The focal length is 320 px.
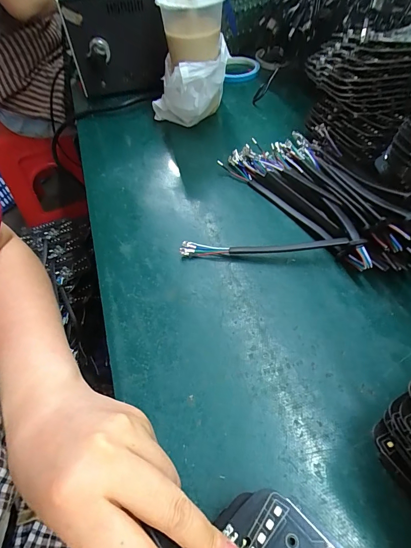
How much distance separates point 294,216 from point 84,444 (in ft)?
0.996

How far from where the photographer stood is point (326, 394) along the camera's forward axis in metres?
0.247

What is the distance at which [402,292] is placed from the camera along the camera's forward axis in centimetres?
29.7

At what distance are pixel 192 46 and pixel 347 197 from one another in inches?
11.06

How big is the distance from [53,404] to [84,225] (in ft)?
2.152

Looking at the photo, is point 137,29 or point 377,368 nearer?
point 377,368

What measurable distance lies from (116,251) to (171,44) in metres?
0.302

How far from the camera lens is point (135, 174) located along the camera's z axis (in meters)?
0.420

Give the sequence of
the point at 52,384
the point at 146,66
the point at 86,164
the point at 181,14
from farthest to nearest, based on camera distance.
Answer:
1. the point at 146,66
2. the point at 86,164
3. the point at 181,14
4. the point at 52,384

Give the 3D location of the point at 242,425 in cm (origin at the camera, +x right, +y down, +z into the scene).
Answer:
(2.7, 11.1, 23.4)

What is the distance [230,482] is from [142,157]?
15.37 inches

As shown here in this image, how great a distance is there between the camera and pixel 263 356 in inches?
10.48

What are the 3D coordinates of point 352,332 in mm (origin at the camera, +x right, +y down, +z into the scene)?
(128, 51, 278)

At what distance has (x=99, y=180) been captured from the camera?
1.345 feet

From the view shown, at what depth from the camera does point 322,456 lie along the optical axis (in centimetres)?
22.1

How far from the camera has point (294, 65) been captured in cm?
53.7

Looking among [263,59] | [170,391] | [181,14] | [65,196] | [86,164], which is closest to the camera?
[170,391]

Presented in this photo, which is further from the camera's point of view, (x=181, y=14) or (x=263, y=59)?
(x=263, y=59)

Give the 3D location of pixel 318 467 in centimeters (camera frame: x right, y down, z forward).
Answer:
(7.6, 13.1, 21.6)

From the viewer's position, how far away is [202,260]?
0.335 meters

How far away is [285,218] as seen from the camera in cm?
36.2

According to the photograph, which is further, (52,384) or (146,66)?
(146,66)

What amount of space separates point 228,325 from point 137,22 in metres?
0.451
